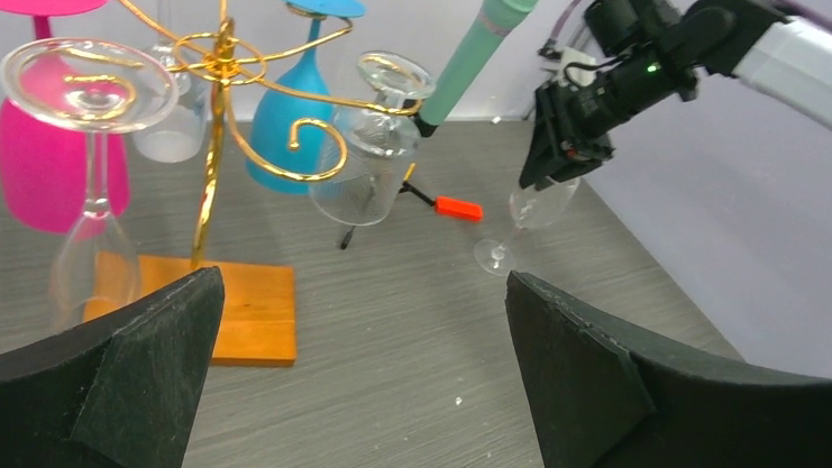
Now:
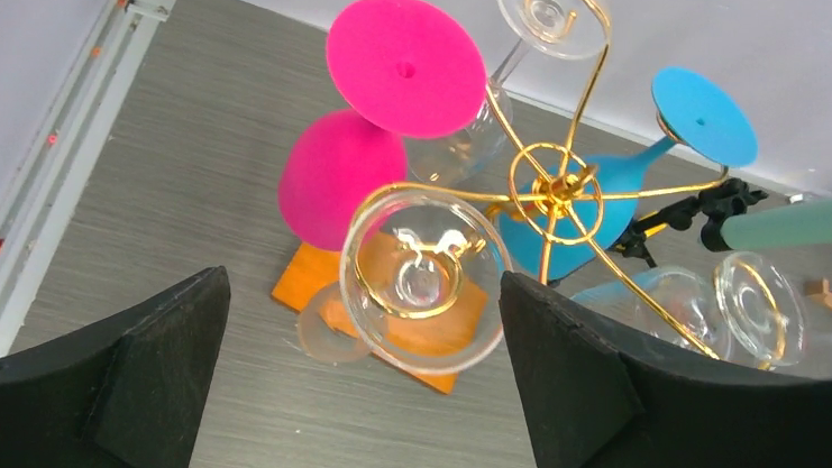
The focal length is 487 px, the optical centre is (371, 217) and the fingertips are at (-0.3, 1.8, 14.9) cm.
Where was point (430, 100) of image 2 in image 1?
out of view
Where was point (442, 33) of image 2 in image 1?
out of view
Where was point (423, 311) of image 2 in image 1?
[105, 109]
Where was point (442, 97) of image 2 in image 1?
out of view
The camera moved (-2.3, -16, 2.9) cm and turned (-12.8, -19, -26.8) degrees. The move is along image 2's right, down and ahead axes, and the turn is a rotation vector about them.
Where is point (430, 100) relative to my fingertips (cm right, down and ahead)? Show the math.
Match in image 1: out of view, so can't triangulate
Depth ≈ 21.2 cm
Right of the camera = (x - centre x) × depth / focal length = (430 - 371) × 21.2 / 487 = 2.6 cm
Down from the camera = (y - centre y) × depth / focal length = (100 - 217) × 21.2 / 487 = -5.1 cm
Offset = (right, down, depth) - fingertips = (2.6, -5.1, 21.2) - (-0.3, 1.8, 14.9) = (2.9, -6.9, 6.3) cm
Would closing now pinch that exact spot? no
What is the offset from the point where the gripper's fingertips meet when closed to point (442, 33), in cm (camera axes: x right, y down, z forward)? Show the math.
Match in image 1: out of view, so can't triangulate
Depth ≈ 22.7 cm
Right of the camera = (x - centre x) × depth / focal length = (442 - 371) × 22.7 / 487 = 3.3 cm
Down from the camera = (y - centre y) × depth / focal length = (33 - 217) × 22.7 / 487 = -8.6 cm
Offset = (right, down, depth) - fingertips = (3.3, -8.6, 22.7) - (-0.3, 1.8, 14.9) = (3.6, -10.4, 7.8) cm
Would closing now pinch that exact spot? no
